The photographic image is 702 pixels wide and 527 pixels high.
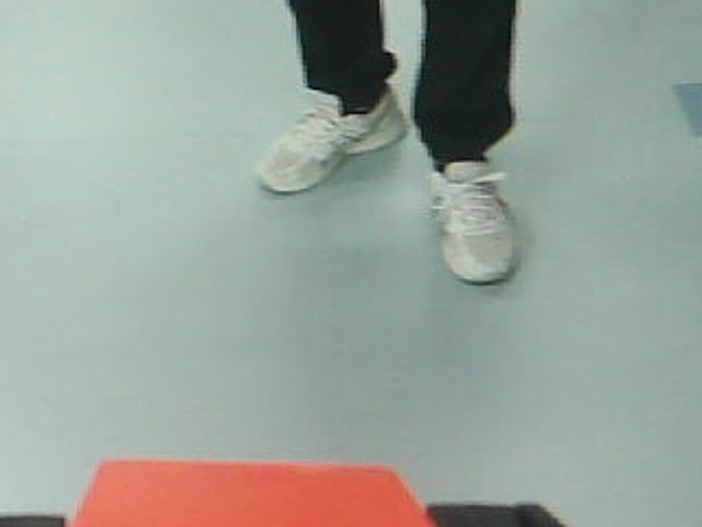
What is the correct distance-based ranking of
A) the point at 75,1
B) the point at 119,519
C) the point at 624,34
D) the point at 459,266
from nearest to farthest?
the point at 119,519
the point at 459,266
the point at 624,34
the point at 75,1

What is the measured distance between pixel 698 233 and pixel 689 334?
0.152 metres

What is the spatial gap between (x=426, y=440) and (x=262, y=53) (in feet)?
3.269

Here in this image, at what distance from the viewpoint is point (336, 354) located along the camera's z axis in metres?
1.400

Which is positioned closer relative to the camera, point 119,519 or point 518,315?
point 119,519

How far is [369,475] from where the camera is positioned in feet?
0.386

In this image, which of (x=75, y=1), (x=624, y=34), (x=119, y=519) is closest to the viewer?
(x=119, y=519)

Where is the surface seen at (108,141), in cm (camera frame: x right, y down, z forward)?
(-41.4, -20.9, 185.7)

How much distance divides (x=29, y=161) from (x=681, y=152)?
3.430 feet

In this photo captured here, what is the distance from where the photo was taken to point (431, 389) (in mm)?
1331

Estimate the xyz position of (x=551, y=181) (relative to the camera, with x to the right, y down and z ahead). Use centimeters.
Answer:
(28.1, -11.6, 159.8)

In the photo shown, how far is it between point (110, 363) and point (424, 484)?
1.495ft

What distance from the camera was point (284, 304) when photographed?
4.844 ft

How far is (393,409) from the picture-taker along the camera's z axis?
1314mm

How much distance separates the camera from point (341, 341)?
141.3 cm

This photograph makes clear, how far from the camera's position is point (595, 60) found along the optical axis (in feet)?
6.099

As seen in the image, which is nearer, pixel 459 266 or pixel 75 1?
pixel 459 266

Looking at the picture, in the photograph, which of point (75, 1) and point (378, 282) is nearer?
point (378, 282)

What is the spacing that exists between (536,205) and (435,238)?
18.2cm

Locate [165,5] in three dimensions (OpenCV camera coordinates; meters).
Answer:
(-0.388, -0.541, 2.295)

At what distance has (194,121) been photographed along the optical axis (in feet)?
6.325

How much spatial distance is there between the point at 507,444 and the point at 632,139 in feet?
2.036

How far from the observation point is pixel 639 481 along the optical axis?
1.271 metres
